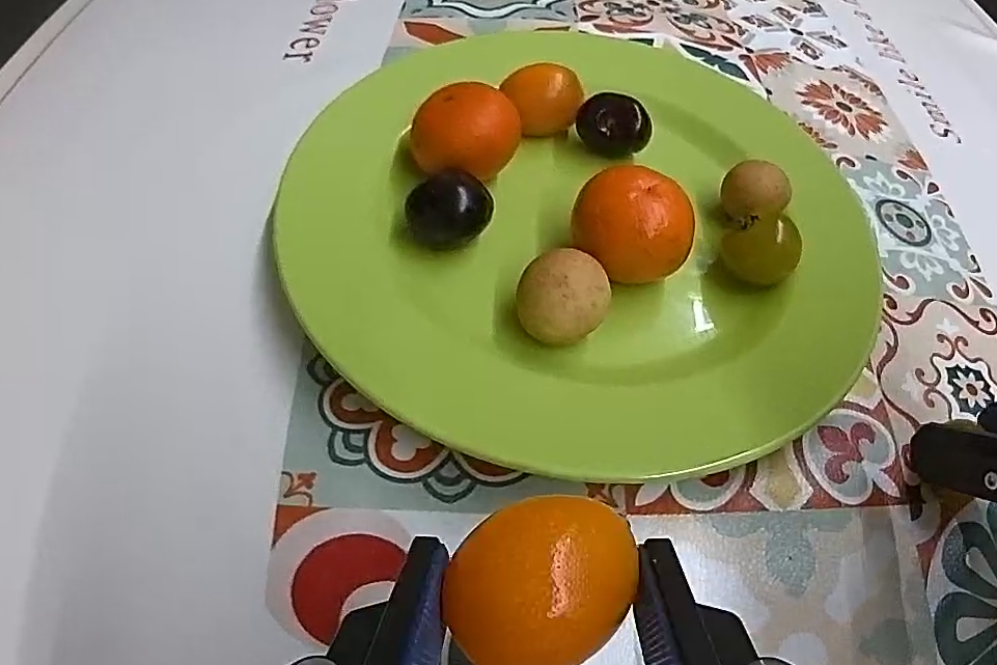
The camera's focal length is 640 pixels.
Q1. For the orange at (545, 580), is its width over 7cm? Reply YES or NO.
A1. NO

Q2. How far is the orange at (545, 580) from me, looking through this camera? Answer in centimetres. Leave out the unit.
A2. 10.5

Q3. Could you estimate how far the green plate at (700, 369) is from the camera? Answer in centimetres. Leave out the unit.
A3. 19.2

